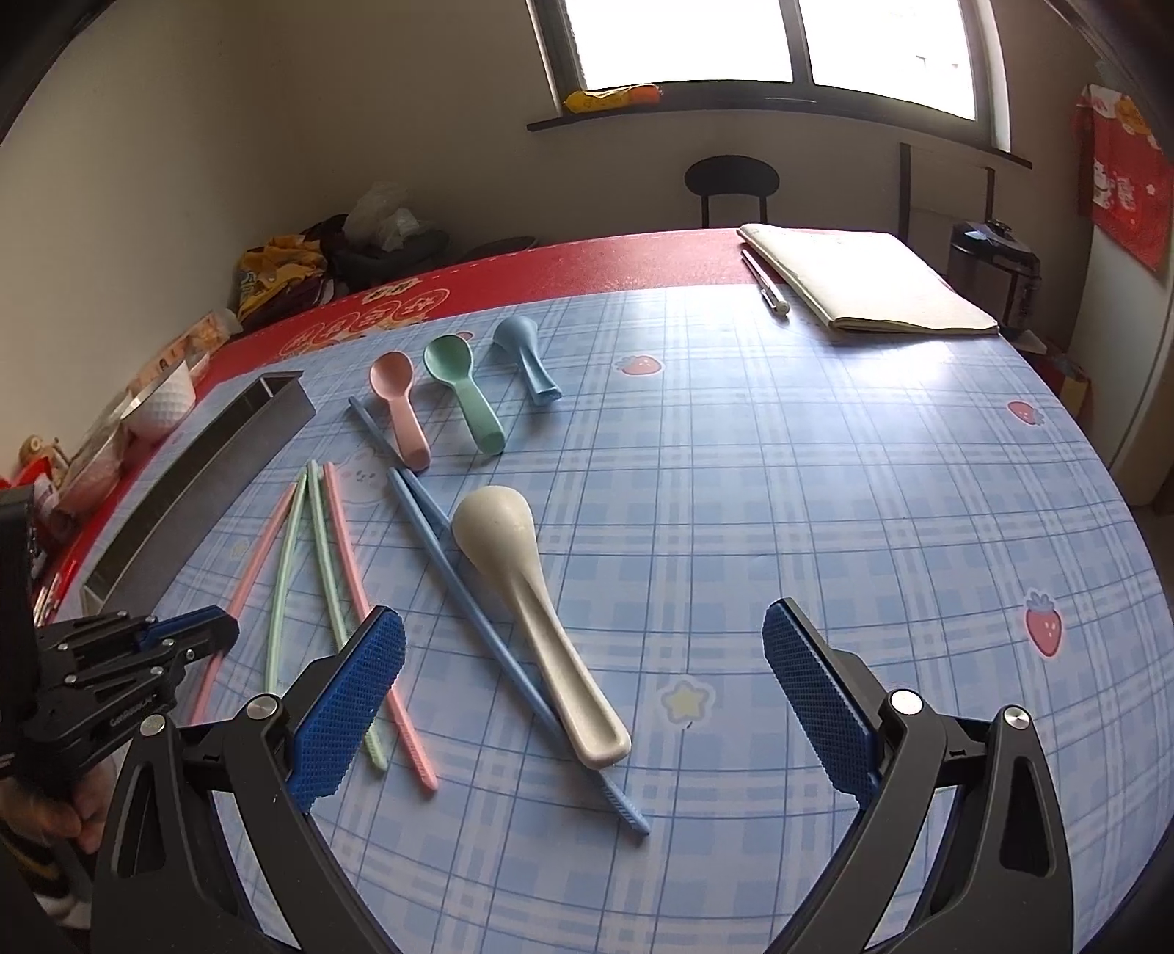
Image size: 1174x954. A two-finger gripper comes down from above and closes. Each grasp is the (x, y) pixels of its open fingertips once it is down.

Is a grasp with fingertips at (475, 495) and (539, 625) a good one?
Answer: No

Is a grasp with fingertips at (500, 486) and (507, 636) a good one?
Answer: No

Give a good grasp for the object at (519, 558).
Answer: [[473, 608], [570, 568]]

